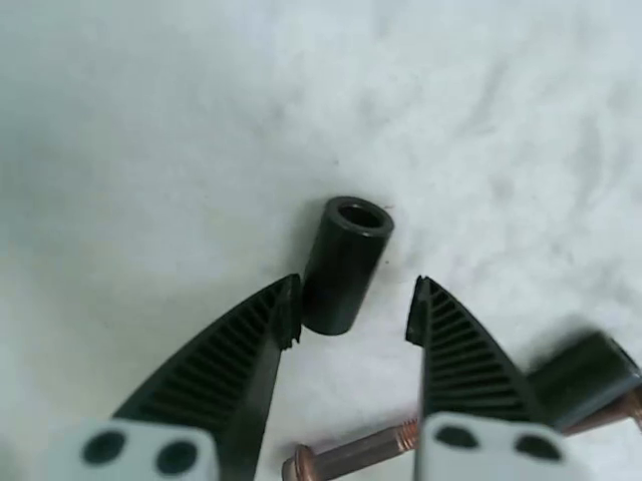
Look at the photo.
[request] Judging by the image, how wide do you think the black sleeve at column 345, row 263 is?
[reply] about 19 mm
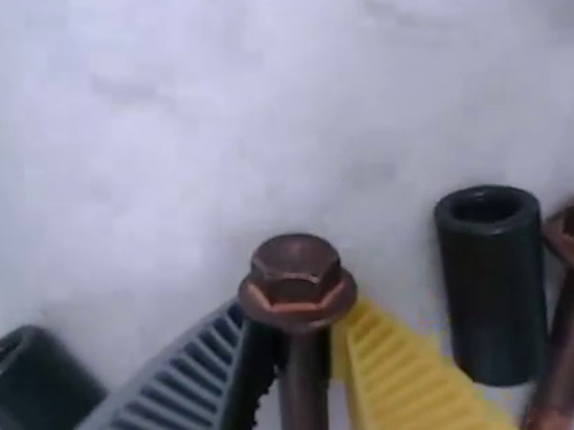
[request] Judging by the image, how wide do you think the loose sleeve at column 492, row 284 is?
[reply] about 17 mm
